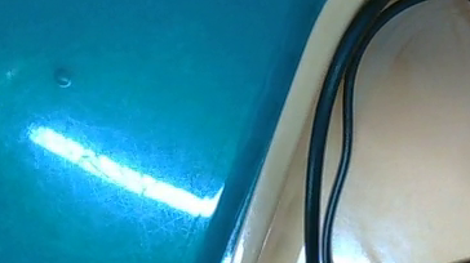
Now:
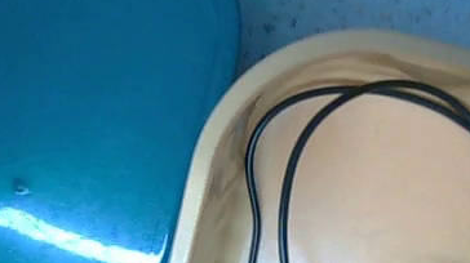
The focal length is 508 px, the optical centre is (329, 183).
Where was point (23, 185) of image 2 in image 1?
[66, 76]
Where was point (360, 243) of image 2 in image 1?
out of view
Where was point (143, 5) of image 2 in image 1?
out of view
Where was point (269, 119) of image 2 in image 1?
[380, 21]
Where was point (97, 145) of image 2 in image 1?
[160, 35]
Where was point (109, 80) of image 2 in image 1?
out of view
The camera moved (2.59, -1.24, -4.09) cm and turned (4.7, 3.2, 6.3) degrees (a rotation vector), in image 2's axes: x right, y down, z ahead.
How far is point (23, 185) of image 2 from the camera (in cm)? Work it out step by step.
Match in image 1: (66, 76)
Lens distortion: small
Corrected for the turn = (66, 76) rotated by (-4.7, -3.2, -6.3) degrees = (24, 148)
Disparity in y = 148 - 185 = -37 px
Pixels from centre = 148 - 183 = -35 px
Depth = (focal length * move down - pixels from centre * move ahead) / disparity = (508 * (-1.24) - (-35) * (-4.09)) / (-37) = (-629.92 - 143.15) / (-37) = -773.07 / (-37) = 20.9 cm
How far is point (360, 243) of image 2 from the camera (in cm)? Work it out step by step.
Match in image 1: out of view, so can't triangulate
Estimated depth ~ 21.5 cm
